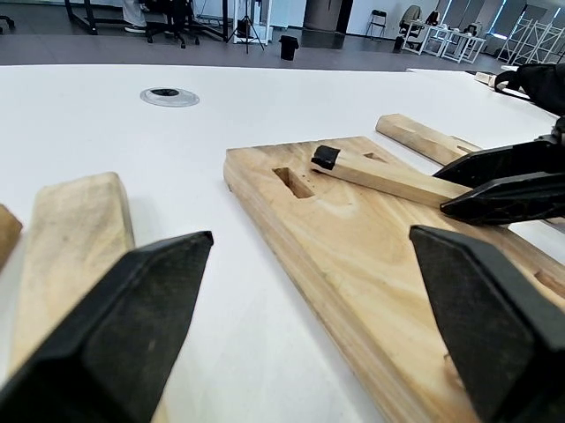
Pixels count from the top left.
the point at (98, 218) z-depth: 14.1cm
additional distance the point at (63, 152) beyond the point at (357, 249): 6.7cm
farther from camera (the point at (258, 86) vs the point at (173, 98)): The point at (258, 86)
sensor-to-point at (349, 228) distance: 16.0cm
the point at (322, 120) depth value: 37.3cm
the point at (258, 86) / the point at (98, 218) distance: 35.2cm
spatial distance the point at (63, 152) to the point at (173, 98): 15.7cm
